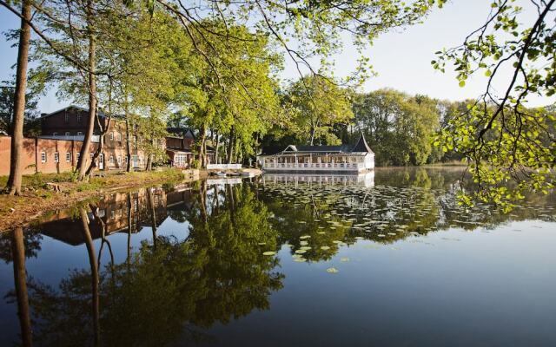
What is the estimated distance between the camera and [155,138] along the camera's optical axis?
1161 inches

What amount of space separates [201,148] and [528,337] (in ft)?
136

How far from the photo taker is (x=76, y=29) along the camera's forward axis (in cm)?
789

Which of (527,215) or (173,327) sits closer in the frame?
(173,327)

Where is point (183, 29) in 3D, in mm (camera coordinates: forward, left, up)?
(7914, 2246, 3426)

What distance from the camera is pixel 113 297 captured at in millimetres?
6141

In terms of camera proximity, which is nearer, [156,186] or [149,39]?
[149,39]

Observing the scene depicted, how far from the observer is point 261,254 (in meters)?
8.82

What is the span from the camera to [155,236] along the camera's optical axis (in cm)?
1122

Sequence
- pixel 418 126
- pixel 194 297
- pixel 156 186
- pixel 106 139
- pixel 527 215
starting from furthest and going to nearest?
pixel 418 126
pixel 106 139
pixel 156 186
pixel 527 215
pixel 194 297

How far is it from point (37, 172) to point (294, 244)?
26856mm

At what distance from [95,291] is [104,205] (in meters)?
11.9

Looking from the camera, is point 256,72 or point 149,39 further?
point 149,39

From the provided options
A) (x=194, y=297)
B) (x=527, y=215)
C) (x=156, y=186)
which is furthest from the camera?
(x=156, y=186)

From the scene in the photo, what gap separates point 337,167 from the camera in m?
48.8

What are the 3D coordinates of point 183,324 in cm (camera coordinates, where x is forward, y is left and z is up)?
(520, 148, -237)

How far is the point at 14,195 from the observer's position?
46.8ft

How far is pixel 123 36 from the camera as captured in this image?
8969mm

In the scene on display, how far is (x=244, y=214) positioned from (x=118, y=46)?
329 inches

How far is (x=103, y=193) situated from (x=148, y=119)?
30.6 feet

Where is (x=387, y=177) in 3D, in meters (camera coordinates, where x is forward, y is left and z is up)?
(40.03, -13.24, -0.47)

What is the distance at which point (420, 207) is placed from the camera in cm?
1600

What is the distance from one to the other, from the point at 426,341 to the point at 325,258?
3.81 m
